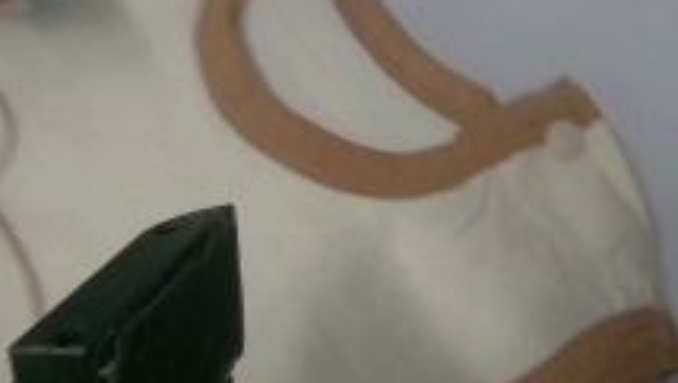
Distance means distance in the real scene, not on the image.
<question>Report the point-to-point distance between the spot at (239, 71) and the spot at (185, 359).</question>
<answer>11.8 cm</answer>
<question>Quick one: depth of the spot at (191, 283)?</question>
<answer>8.3 cm</answer>
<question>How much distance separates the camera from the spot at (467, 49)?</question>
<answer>17.4 cm</answer>
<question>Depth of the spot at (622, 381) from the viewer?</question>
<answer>11.6 cm</answer>
